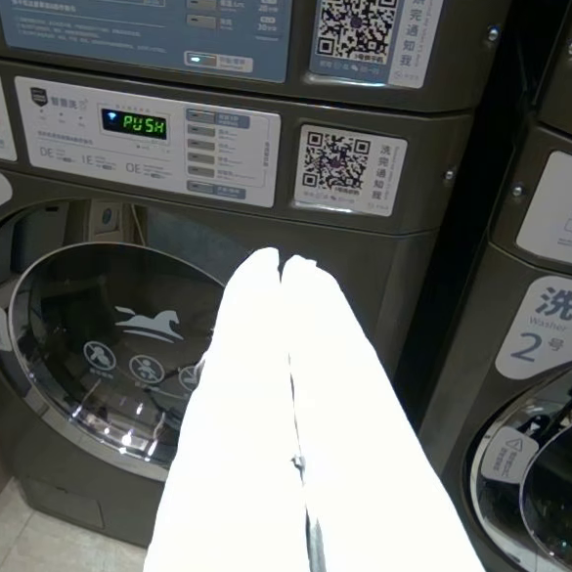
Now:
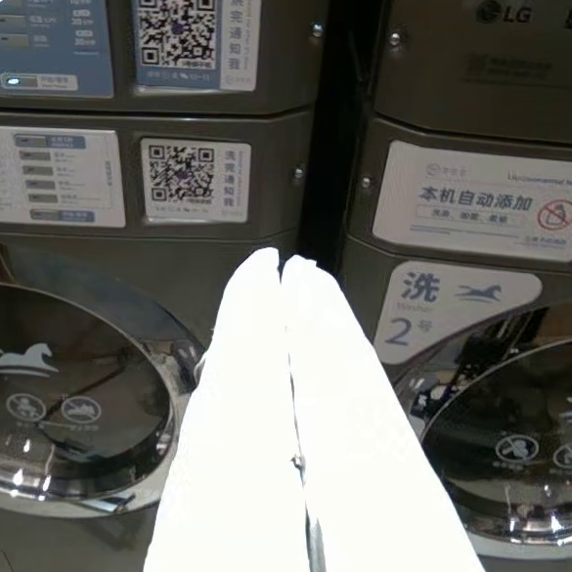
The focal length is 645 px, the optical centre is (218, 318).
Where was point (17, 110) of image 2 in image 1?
[192, 86]
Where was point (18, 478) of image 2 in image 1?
[126, 439]
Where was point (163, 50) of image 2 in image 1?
[339, 41]
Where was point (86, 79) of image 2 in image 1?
[261, 63]
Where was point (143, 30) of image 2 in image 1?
[323, 21]
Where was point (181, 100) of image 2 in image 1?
[347, 91]
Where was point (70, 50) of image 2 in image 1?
[252, 34]
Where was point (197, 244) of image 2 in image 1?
[337, 233]
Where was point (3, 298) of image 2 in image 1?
[145, 262]
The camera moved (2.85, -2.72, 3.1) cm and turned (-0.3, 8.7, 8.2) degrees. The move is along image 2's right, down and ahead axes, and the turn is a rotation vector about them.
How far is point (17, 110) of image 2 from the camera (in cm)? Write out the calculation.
Same point in image 1: (192, 86)
Lens distortion: small
With the camera's turn undone = (192, 86) rotated by (0.3, -8.7, -8.2) degrees = (59, 90)
Shift in x = 59 - 17 = 42 px
Pixels from centre = 59 - 218 = -159 px
Depth = (focal length * move right - pixels from centre * move ahead) / shift = (645 * 2.85 - (-159) * 3.1) / 42 = (1838.25 - (-492.9)) / 42 = 2331.15 / 42 = 55.5 cm
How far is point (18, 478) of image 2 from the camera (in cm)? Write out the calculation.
Same point in image 1: (126, 439)
Lens distortion: small
With the camera's turn undone = (126, 439) rotated by (0.3, -8.7, -8.2) degrees = (42, 459)
Shift in x = 42 - 18 = 24 px
Pixels from centre = 42 - 218 = -176 px
Depth = (focal length * move right - pixels from centre * move ahead) / shift = (645 * 2.85 - (-176) * 3.1) / 24 = (1838.25 - (-545.6)) / 24 = 2383.85 / 24 = 99.3 cm
